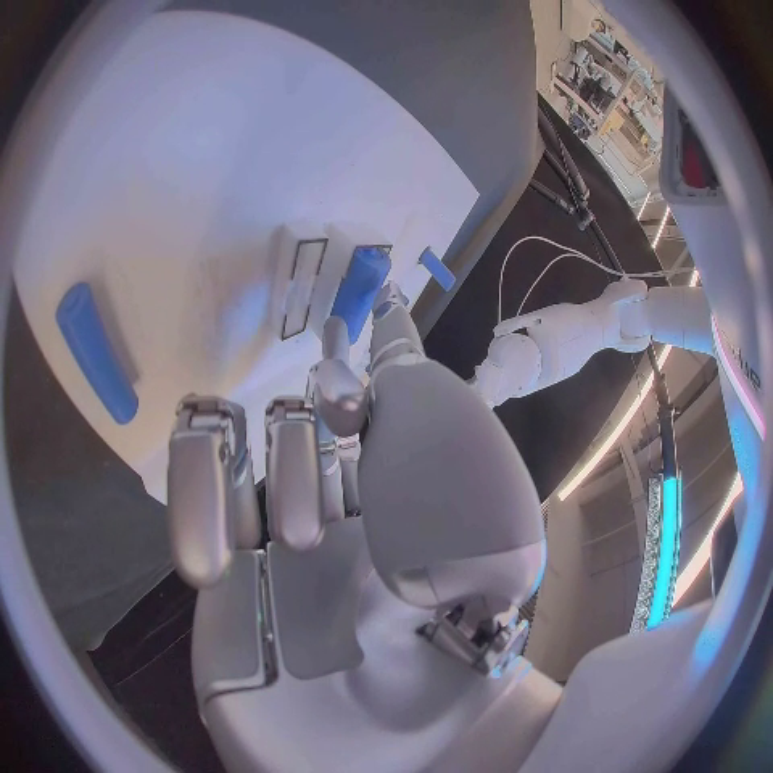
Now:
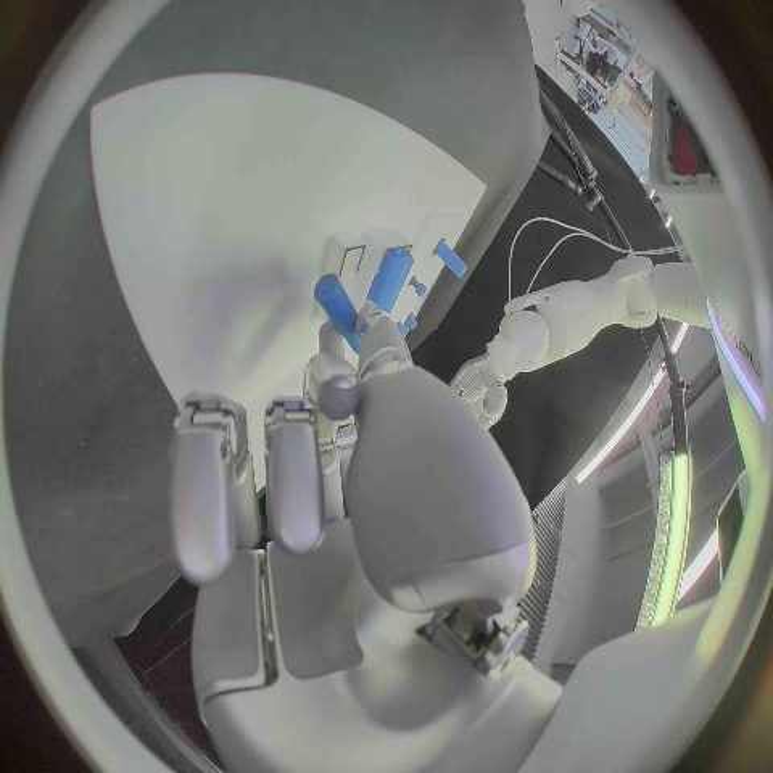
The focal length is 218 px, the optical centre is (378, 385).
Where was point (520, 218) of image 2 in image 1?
[512, 236]
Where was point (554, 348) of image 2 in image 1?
[546, 373]
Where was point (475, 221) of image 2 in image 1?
[466, 233]
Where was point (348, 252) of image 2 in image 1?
[303, 245]
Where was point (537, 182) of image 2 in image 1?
[528, 201]
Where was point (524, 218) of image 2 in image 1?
[516, 236]
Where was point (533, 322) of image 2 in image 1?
[524, 346]
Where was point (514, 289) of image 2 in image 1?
[504, 310]
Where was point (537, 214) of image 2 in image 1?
[529, 233]
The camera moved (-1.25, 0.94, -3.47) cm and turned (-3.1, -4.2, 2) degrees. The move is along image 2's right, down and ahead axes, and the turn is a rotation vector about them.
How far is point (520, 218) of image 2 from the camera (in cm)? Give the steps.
In image 1: (512, 236)
Lens distortion: too large to triangulate
Estimated depth ≈ 51.7 cm
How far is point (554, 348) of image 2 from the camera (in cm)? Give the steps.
In image 1: (546, 373)
Lens distortion: too large to triangulate
Estimated depth ≈ 30.9 cm
